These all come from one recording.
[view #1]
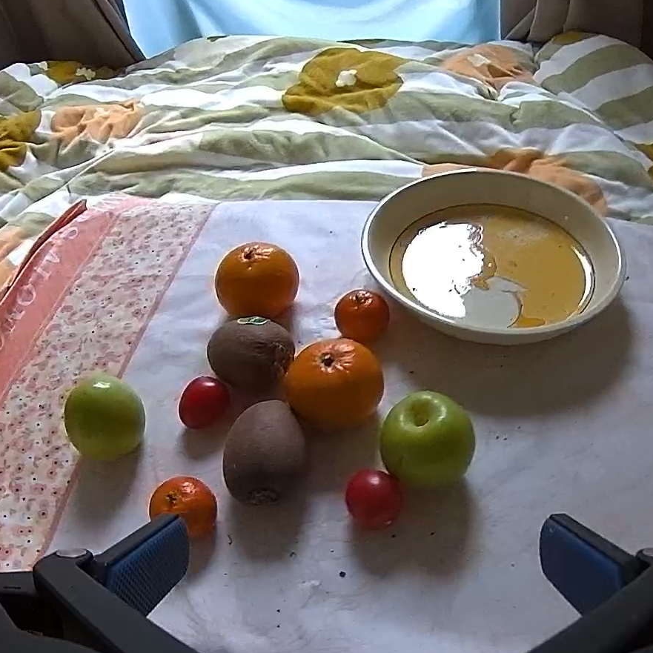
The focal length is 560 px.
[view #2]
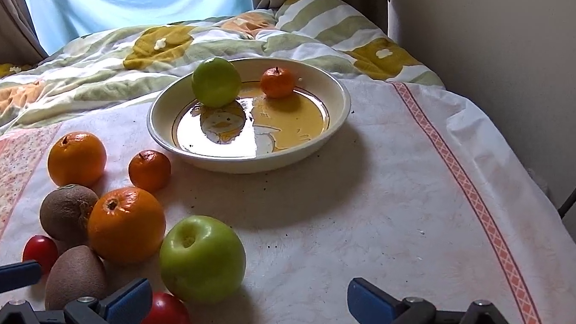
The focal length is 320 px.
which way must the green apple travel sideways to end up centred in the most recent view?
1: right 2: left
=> 1
